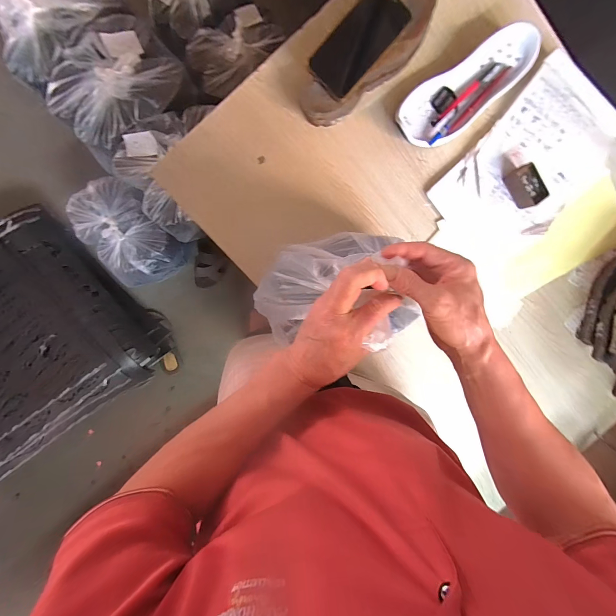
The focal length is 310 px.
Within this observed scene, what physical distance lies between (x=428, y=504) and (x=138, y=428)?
53.37 inches

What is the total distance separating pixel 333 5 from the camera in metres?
0.50

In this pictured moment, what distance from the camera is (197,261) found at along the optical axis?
1.19m

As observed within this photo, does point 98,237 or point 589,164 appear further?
point 98,237

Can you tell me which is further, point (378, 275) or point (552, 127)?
point (552, 127)

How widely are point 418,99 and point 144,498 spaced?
65.3cm

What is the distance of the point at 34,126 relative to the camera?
117.2cm

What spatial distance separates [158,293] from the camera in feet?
3.96

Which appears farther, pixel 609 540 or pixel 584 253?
pixel 584 253

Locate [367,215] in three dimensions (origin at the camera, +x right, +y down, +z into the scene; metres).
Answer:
(0.105, -0.163, 0.546)

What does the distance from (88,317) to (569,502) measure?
4.092 ft

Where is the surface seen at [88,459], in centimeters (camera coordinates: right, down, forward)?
(-90.7, 62.6, 128.1)

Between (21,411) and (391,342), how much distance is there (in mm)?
1218

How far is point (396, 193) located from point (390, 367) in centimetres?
31.7

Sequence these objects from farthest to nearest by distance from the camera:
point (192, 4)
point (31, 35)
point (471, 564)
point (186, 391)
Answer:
1. point (186, 391)
2. point (192, 4)
3. point (31, 35)
4. point (471, 564)

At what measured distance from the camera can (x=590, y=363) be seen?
2.040 ft

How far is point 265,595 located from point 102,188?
1.11 metres

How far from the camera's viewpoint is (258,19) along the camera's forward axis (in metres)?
0.92

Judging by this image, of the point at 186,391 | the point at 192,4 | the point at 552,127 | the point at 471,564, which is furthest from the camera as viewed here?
the point at 186,391

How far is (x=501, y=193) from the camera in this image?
21.93 inches

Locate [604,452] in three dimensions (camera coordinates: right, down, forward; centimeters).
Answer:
(60.1, 29.4, 62.9)

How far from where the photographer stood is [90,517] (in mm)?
260

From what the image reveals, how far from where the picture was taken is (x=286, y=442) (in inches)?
12.21
